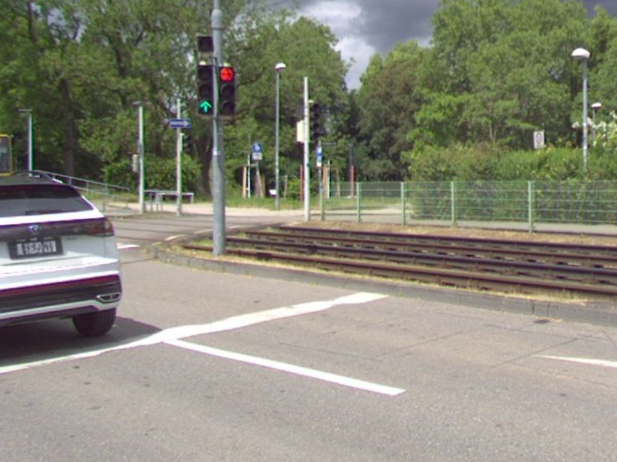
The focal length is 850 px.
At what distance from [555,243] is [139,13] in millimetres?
36678

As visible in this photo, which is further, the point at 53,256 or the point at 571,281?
the point at 571,281

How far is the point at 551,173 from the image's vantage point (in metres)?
20.5

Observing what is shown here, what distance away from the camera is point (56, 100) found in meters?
55.4

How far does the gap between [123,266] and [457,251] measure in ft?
32.1

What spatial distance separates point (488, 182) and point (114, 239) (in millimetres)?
16505

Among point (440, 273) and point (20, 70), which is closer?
point (440, 273)

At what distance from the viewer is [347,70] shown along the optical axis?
199 ft

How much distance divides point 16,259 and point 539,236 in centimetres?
1345

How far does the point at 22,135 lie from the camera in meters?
51.5

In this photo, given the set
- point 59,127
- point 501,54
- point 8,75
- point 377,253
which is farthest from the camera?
point 501,54

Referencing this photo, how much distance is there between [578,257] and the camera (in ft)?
44.0

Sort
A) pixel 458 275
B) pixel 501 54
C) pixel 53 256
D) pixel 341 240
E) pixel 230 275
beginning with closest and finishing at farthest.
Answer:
1. pixel 53 256
2. pixel 458 275
3. pixel 230 275
4. pixel 341 240
5. pixel 501 54

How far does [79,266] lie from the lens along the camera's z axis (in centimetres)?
672

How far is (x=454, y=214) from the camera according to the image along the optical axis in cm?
2342

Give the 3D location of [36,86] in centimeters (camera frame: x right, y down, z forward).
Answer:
(-1466, -785, 5028)

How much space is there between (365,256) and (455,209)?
8.48 metres

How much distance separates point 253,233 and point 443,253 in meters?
7.95

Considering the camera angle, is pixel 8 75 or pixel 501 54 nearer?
pixel 8 75

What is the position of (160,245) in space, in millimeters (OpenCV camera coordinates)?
(-1151, 96, 7266)

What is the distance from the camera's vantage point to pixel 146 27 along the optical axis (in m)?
51.4

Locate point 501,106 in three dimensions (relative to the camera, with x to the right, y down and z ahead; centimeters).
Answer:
(1620, -1011, 7010)

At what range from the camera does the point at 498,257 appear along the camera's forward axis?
48.6 ft
